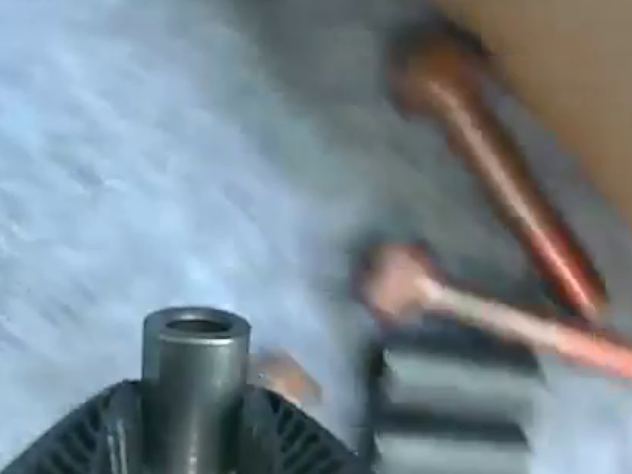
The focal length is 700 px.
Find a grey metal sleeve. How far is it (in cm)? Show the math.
Location: (194, 347)
Endpoints: (143, 414), (238, 422)
Size in pixels = √((238 − 143)² + (422 − 414)²) = 95 px
True size ≈ 1.6 cm
Distance = focal length × true size ÷ size in pixels = 700 × 1.6 ÷ 95 = 11.8 cm
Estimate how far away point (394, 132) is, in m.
0.150
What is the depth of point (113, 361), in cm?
15.4
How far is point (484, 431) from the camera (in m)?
0.148
